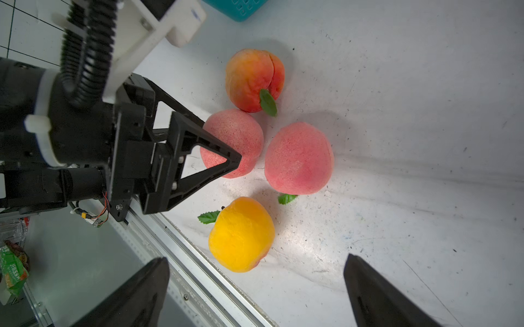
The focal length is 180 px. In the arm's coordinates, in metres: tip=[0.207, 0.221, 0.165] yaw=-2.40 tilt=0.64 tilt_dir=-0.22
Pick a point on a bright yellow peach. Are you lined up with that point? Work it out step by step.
Bright yellow peach: at (241, 238)
Going straight down, the gripper lands at: (302, 212)
Offset right in the image ≈ -0.053 m
Offset up in the image ≈ -0.016 m
Image right, in the arm's axes = (cos(yaw), sin(yaw)) = (cos(-2.40), sin(-2.40)) = (-0.737, -0.675)
Image up, in the arm's axes = (-sin(yaw), cos(yaw)) = (0.675, -0.737)
Move = offset right × image right + offset up × image up = -0.053 × (-0.737, -0.675) + (-0.016) × (0.675, -0.737) = (0.028, 0.048) m
New position = tip + move = (0.207, 0.221) + (0.028, 0.048) = (0.235, 0.269) m
Length of the move = √(0.028² + 0.048²) = 0.056 m
Lined up (within 0.02 m)? 0.056 ≥ 0.02, so no
